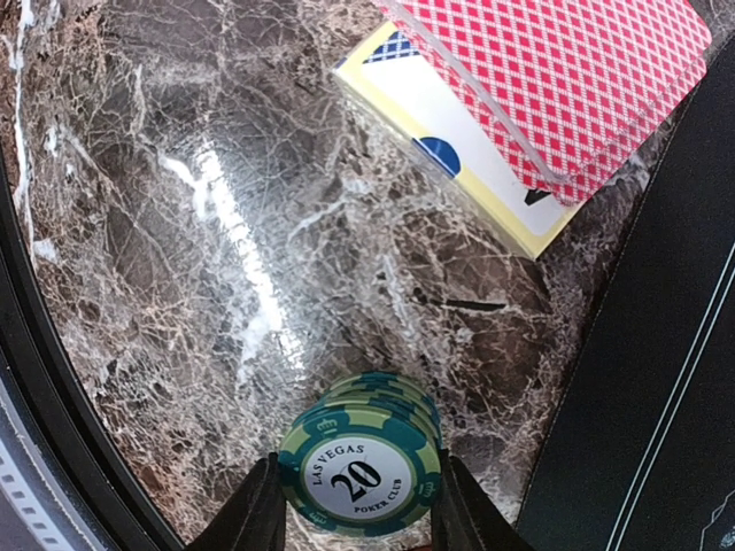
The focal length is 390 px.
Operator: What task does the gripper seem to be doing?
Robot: It seems to be picking up or setting down a stack of poker chips.
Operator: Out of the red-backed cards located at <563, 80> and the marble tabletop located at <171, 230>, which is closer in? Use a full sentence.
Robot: Measured from the camera, the closer of the red-backed cards located at <563, 80> and the marble tabletop located at <171, 230> is the red-backed cards.
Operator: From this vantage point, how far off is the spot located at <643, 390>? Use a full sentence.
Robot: Along the camera's viewing axis, the spot located at <643, 390> is 4.1 in out.
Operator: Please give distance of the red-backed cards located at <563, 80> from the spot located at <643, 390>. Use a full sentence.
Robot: Going straight from the red-backed cards located at <563, 80> to the spot located at <643, 390> covers 4.0 in.
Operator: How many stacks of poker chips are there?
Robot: There is one stack of poker chips.
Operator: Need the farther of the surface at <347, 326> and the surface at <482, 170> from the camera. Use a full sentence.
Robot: Between the surface at <347, 326> and the surface at <482, 170>, the greater distance from the camera belongs to the surface at <347, 326>.
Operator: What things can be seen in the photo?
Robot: There is a stack of green poker chips, a deck of red-backed cards, a yellow-edged card box, a marble-patterned surface and dark gripper fingers.
